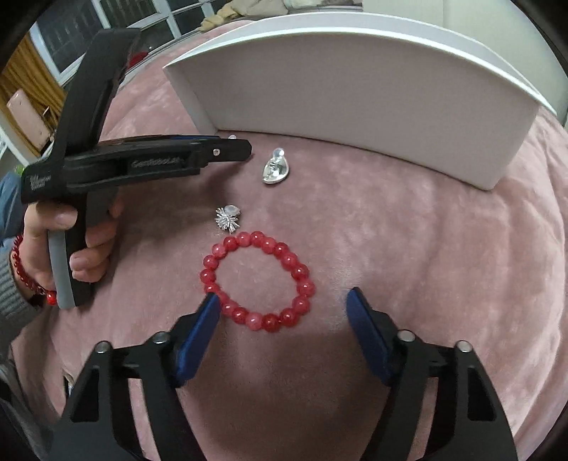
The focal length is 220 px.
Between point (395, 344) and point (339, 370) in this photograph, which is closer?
point (395, 344)

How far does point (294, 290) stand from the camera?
4.66 inches

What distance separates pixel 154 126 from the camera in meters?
0.233

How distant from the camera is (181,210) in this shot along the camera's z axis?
0.541ft

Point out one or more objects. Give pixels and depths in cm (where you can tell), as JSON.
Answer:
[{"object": "red bead bracelet", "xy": [259, 280]}, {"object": "small silver spiky charm", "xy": [227, 219], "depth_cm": 15.0}]

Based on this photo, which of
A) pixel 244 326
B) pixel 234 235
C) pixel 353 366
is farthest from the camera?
pixel 234 235

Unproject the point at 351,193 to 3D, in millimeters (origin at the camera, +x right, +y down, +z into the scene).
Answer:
(46, -29, 140)

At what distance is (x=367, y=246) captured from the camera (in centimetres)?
12.0

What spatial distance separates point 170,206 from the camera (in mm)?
169

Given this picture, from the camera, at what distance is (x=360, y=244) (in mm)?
122

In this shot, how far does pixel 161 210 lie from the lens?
16.9cm

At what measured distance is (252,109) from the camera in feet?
0.552

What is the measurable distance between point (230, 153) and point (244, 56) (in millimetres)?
78

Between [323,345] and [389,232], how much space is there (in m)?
0.075

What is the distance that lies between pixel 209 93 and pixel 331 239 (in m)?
0.172

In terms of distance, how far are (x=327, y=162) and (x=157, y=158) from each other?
4.65 inches

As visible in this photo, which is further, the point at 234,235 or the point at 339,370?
the point at 234,235

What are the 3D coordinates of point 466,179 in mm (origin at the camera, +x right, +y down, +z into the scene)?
(141, -44, 121)
